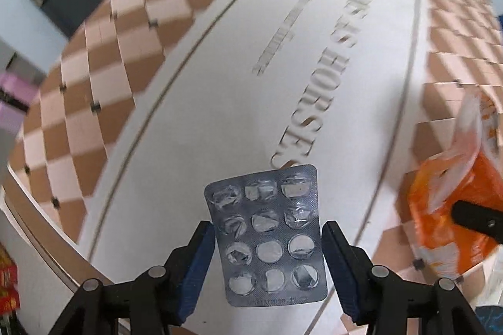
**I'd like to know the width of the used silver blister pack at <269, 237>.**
5.2 cm

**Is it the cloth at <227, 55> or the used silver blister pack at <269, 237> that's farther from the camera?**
the cloth

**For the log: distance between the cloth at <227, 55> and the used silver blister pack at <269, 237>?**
21.8 cm

